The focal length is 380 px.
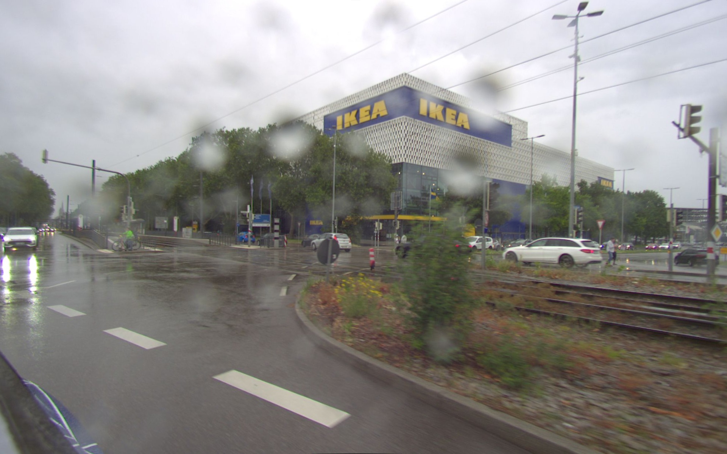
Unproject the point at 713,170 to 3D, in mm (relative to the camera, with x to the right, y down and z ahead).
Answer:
(15312, -2333, 16288)

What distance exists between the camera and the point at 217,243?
3768 cm

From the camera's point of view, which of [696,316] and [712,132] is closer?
[696,316]

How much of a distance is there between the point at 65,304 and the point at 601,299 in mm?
11650

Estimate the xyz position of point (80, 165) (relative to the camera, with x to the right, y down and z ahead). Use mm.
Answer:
(-18956, -3963, 25803)

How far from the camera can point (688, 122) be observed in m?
13.4

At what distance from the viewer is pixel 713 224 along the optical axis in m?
16.2

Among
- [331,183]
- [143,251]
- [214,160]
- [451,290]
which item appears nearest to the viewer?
[451,290]

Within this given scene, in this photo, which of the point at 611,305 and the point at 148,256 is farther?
the point at 148,256

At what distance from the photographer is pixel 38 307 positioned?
756 cm

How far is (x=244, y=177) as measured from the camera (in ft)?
215

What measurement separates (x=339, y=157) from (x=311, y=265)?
3951 cm

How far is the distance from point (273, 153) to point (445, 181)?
65338 mm

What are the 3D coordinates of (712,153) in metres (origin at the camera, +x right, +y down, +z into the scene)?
(15.04, -2.97, 16.01)

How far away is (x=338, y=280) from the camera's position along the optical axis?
416 inches

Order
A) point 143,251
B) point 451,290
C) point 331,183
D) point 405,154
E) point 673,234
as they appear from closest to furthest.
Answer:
1. point 451,290
2. point 673,234
3. point 143,251
4. point 331,183
5. point 405,154

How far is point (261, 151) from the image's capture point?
66.0m

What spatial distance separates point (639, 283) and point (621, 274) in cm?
91

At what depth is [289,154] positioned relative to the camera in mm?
63461

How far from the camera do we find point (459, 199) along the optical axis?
191 feet

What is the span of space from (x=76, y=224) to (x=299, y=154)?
1374 inches

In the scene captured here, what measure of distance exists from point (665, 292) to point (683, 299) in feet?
3.96

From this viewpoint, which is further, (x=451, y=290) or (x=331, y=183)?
(x=331, y=183)
